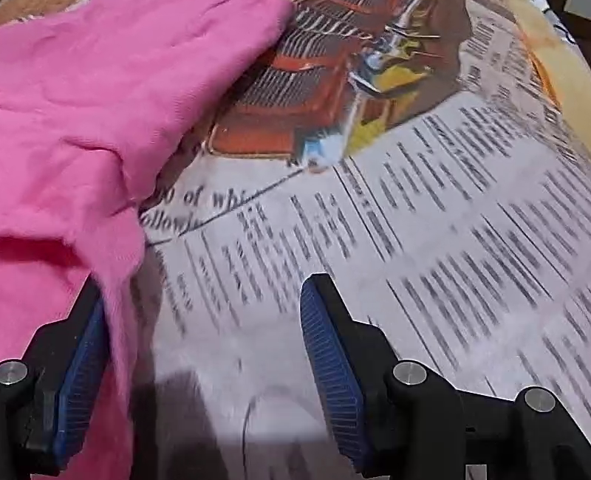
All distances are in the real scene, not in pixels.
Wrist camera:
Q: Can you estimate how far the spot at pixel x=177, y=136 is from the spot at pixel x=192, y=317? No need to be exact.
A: 7 centimeters
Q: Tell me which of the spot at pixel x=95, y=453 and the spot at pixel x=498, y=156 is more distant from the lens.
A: the spot at pixel x=498, y=156
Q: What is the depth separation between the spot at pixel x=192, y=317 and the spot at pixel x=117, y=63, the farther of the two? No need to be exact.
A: 5 centimeters
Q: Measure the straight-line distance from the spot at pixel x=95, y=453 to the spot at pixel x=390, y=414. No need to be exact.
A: 7 centimeters
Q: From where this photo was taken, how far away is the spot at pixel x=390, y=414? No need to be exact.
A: 8 centimeters
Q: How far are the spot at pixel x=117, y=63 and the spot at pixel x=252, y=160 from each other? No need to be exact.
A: 8 centimeters
